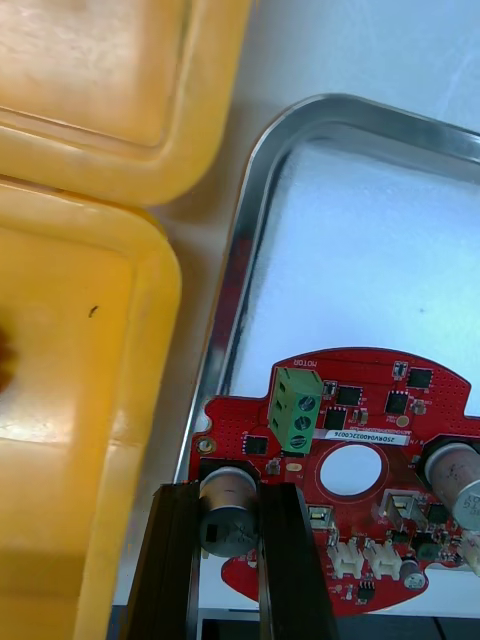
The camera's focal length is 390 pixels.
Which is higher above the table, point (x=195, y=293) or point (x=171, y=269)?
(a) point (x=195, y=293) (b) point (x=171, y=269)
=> (b) point (x=171, y=269)
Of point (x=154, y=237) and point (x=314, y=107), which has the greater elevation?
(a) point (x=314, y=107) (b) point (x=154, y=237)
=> (b) point (x=154, y=237)
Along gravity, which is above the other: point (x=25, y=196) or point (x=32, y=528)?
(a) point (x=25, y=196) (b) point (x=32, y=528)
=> (a) point (x=25, y=196)
